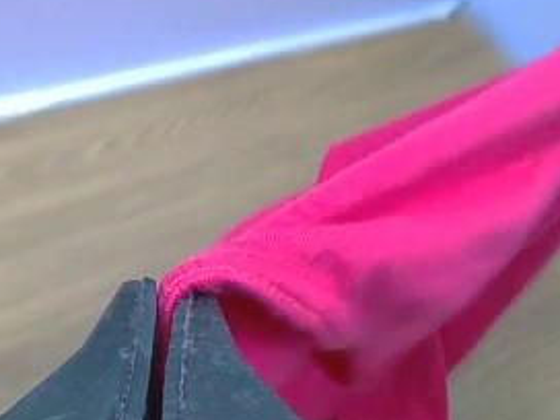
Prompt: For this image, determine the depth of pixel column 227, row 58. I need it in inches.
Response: 33.1 inches.

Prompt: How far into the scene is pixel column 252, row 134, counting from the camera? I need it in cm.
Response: 78.4 centimeters.

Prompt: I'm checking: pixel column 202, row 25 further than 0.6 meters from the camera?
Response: Yes.

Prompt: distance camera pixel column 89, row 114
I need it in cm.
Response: 74.5 centimeters.

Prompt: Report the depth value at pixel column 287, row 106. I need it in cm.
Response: 82.1 centimeters.

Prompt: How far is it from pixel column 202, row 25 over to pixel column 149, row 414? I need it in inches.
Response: 29.2 inches.

